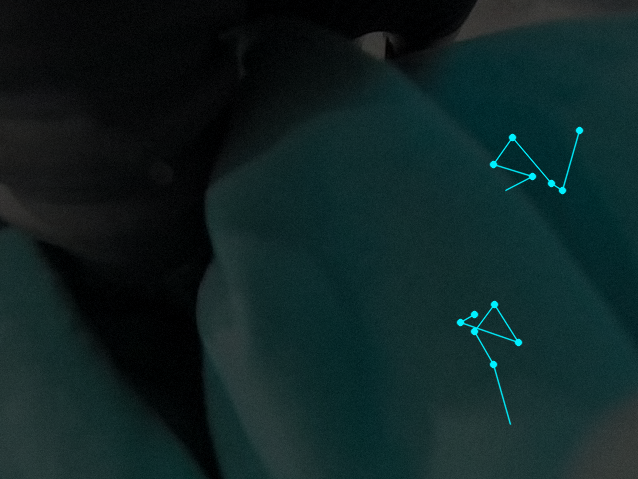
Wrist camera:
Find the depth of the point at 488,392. approx. 6.2 cm
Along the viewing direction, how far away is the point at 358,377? approx. 6.3 cm
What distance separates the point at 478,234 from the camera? approx. 6.6 cm
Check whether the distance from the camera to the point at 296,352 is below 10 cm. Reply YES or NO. YES
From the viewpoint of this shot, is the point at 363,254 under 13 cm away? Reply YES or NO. YES
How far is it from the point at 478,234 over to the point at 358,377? approx. 2.8 cm
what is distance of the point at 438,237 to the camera approx. 6.6 cm
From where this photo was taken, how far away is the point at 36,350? approx. 7.1 cm
